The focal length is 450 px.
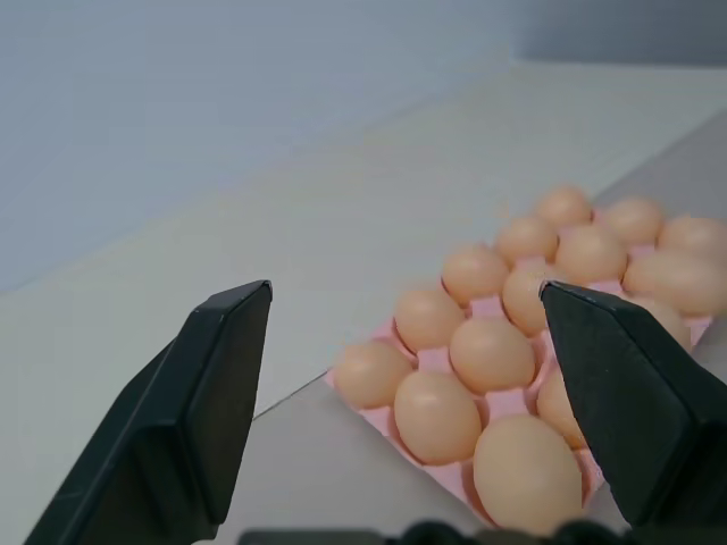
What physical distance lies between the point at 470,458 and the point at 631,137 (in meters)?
0.40

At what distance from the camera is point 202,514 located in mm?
70

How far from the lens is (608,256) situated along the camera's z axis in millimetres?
252

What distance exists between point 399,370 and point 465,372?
32 millimetres

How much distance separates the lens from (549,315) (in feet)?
0.34

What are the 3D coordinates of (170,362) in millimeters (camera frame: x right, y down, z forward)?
(-29, 13, 67)

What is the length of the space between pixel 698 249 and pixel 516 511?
0.18 m

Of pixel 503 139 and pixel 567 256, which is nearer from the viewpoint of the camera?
pixel 567 256

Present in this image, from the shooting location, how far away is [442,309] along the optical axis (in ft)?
0.81

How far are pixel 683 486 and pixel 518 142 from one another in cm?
49.2

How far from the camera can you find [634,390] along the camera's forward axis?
0.07m

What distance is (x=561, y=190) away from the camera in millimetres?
316

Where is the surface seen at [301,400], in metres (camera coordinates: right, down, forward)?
(-0.036, 0.075, 0.266)

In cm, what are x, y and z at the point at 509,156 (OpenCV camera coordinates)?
(15.7, -12.6, 47.9)

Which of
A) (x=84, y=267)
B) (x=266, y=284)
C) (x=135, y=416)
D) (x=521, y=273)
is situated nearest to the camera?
(x=135, y=416)

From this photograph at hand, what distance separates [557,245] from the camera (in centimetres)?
27.5

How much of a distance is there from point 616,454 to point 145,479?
7.4cm

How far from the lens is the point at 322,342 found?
1.001 feet

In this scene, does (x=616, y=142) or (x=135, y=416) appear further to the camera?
(x=616, y=142)

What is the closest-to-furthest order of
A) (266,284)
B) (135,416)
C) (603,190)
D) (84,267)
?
1. (135,416)
2. (266,284)
3. (603,190)
4. (84,267)

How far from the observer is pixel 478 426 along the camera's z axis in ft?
0.67

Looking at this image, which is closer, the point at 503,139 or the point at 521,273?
the point at 521,273
